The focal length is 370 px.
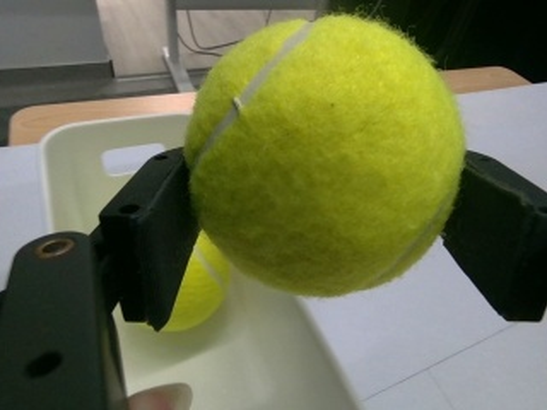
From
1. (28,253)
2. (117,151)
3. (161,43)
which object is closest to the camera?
(28,253)

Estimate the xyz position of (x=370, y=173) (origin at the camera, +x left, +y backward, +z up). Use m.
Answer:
(-0.020, -0.074, 0.006)

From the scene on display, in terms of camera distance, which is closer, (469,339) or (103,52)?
(469,339)

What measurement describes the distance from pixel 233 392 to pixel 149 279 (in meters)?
0.17

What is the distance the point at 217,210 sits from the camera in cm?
8.9

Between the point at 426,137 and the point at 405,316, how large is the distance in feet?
0.74

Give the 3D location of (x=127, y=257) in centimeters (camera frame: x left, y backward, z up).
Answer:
(3.0, -7.8, -1.1)

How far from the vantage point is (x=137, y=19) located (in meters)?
2.26

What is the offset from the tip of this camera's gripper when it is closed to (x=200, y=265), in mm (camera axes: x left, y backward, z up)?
(51, -102, -38)

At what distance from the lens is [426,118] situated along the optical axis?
0.08 meters

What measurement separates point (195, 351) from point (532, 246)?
0.21 meters

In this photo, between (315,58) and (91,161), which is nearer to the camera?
(315,58)

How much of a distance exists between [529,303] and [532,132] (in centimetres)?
52.2

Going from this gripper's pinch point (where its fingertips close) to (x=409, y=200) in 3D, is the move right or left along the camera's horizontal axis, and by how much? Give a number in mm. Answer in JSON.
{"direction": "right", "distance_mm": 18}

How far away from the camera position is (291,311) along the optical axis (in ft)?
0.56

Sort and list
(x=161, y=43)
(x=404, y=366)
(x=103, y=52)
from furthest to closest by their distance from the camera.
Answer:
(x=161, y=43)
(x=103, y=52)
(x=404, y=366)

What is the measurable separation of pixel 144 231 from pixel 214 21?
265.8cm

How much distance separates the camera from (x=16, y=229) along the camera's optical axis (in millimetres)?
289

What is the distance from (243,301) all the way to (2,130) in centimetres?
156.3

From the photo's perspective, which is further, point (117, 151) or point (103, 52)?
point (103, 52)

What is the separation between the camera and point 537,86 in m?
0.60

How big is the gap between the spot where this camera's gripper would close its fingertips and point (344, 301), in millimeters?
186

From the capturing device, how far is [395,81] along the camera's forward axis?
0.07 meters

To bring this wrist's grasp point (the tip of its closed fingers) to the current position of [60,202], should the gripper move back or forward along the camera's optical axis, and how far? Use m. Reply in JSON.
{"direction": "forward", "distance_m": 0.112}

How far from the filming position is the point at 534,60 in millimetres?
1281

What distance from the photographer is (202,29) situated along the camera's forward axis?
7.531 feet

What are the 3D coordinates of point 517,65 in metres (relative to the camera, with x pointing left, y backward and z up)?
(-0.927, -1.351, 0.530)
